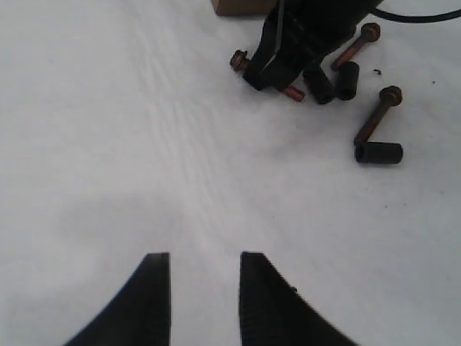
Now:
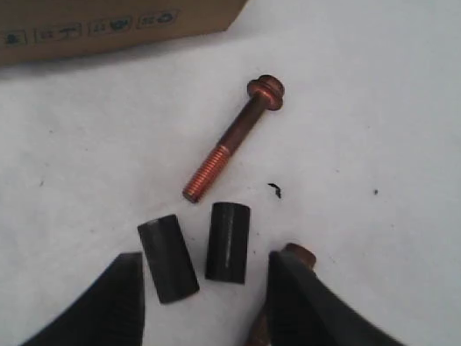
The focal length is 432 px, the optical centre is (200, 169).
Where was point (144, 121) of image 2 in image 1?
hidden
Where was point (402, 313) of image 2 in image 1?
[459, 139]
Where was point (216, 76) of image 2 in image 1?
hidden
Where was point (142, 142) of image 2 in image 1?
hidden
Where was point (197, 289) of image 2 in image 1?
[342, 99]
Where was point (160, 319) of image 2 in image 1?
[323, 113]
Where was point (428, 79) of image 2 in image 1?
out of view
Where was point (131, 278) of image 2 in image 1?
on the gripper
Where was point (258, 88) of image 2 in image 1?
[367, 30]
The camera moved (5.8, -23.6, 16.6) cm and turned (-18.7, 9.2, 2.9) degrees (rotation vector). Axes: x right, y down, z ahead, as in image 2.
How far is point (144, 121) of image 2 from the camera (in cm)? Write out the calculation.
Match in image 1: hidden, so can't triangulate
Depth by eye ≈ 20.6 cm
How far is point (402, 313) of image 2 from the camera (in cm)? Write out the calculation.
Match in image 1: (459, 139)
Lens distortion: small
Corrected for the turn = (459, 139) rotated by (18.7, -9.2, -2.9) degrees = (383, -15)
Shift in y = -15 − 313 = -328 px
Pixels from centre = -15 − 169 = -184 px
Depth = (focal length × move down − pixels from centre × move ahead) / shift = (432 × (-23.6) − (-184) × 16.6) / (-328) = (-10195.2 − (-3054.4)) / (-328) = -7140.8 / (-328) = 21.8 cm
